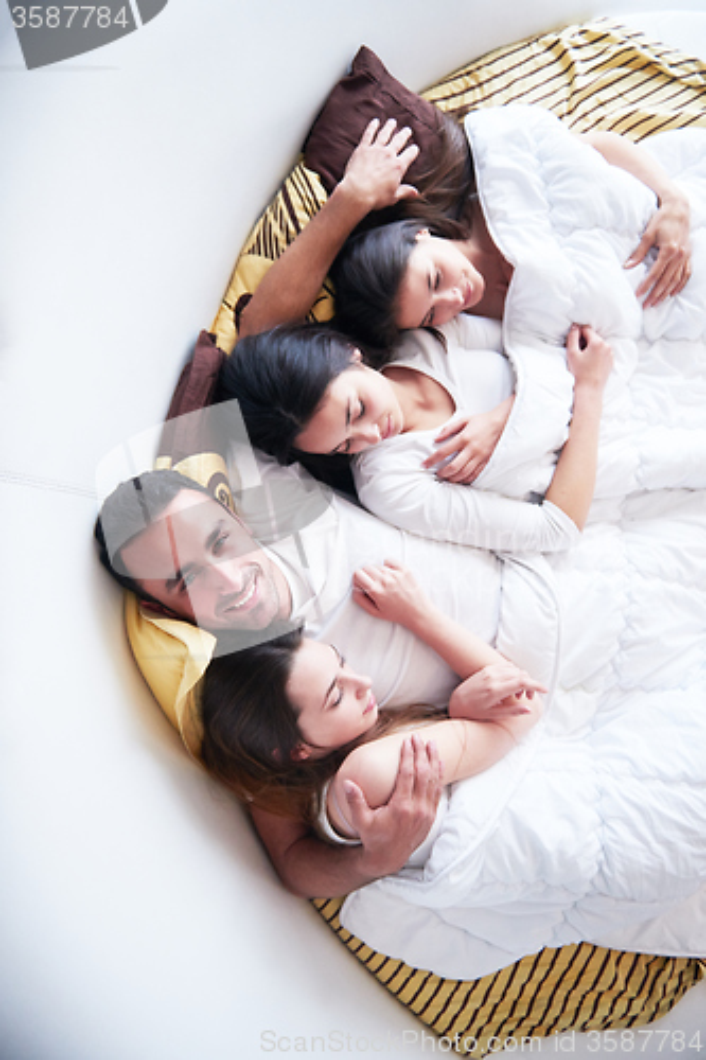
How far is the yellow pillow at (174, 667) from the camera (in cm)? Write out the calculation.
Edges: (124, 599), (200, 753)
Actual span ≈ 19.7 cm
Span in the image = √((200 − 124)² + (753 − 599)²) = 172 px
Focal length ≈ 740 px
Depth = focal length × actual span ÷ span in the image = 740 × 19.7 ÷ 172 = 84.8 cm
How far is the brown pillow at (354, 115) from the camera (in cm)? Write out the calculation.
Edges: (403, 84), (329, 193)
Actual span ≈ 20.2 cm
Span in the image = √((403 − 329)² + (193 − 84)²) = 132 px
Depth = focal length × actual span ÷ span in the image = 740 × 20.2 ÷ 132 = 113.2 cm
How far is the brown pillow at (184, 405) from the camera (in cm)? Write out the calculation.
Edges: (209, 332), (221, 503)
Actual span ≈ 22.2 cm
Span in the image = √((221 − 209)² + (503 − 332)²) = 171 px
Depth = focal length × actual span ÷ span in the image = 740 × 22.2 ÷ 171 = 96.1 cm
